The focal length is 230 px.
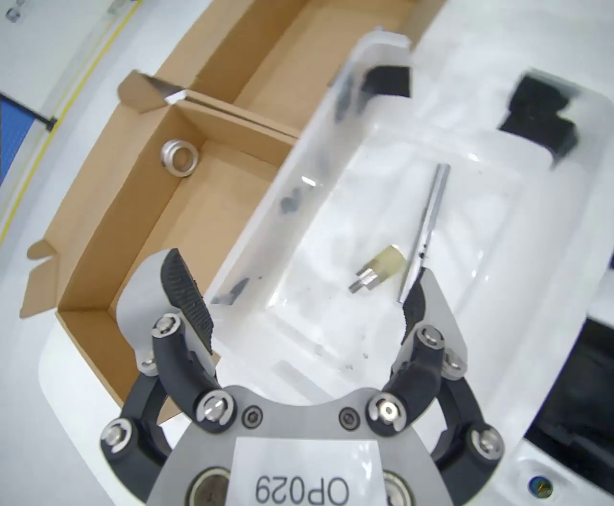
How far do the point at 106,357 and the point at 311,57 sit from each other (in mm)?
477

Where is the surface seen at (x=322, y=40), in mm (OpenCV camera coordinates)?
(35, -316, 317)

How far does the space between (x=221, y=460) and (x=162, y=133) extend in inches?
14.25

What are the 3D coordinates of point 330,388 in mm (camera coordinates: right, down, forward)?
(31, 126, 217)

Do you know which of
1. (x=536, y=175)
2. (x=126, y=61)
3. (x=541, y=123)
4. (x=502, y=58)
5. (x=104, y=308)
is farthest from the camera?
(x=126, y=61)

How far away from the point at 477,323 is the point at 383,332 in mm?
86

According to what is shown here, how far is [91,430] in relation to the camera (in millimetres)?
306

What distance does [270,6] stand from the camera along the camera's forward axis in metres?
0.304

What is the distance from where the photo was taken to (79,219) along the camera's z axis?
0.376 meters

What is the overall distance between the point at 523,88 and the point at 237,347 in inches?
11.88

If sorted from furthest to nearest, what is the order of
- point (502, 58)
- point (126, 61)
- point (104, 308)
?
1. point (126, 61)
2. point (104, 308)
3. point (502, 58)

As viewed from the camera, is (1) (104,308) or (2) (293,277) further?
(1) (104,308)

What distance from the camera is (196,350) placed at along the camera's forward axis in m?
0.078

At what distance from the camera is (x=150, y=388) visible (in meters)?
0.075

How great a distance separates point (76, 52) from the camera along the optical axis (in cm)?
172.2

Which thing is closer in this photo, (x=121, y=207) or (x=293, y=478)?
(x=293, y=478)

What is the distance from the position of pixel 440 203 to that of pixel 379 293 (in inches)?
4.36

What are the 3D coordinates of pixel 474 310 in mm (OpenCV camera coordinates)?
(168, 51, 212)

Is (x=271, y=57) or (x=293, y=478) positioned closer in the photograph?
(x=293, y=478)

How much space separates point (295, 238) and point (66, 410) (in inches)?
17.84

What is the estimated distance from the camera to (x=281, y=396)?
0.168m

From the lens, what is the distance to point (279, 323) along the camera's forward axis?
0.259m

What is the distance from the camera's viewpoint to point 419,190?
0.798ft
